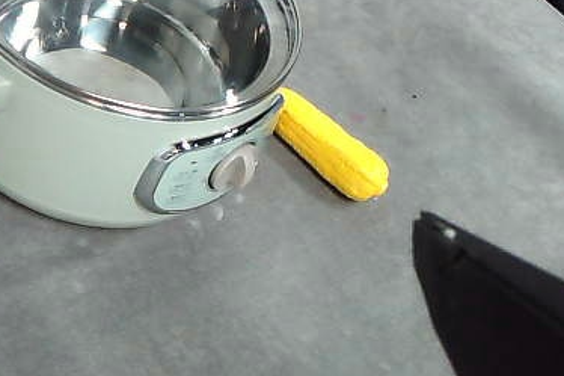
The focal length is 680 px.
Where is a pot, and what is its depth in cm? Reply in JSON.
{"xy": [118, 38], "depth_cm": 57.4}
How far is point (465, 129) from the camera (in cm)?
69.1
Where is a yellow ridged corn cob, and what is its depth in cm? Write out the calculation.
Location: (340, 156)
Edge pixels: (312, 166), (341, 129)
Size in the image = sqrt((341 - 312)**2 + (166 - 129)**2) = 47 px
Physical size ~ 3.9 cm
Depth = focal length * physical size / size in the image = 680 * 3.9 / 47 = 56.4 cm
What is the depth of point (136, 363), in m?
0.428
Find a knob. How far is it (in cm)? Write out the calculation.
Location: (231, 174)
Edge pixels: (211, 186), (257, 155)
Size in the image = sqrt((257 - 211)**2 + (186 - 155)**2) = 55 px
Physical size ~ 3.6 cm
Depth = focal length * physical size / size in the image = 680 * 3.6 / 55 = 44.5 cm
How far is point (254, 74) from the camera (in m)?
0.481
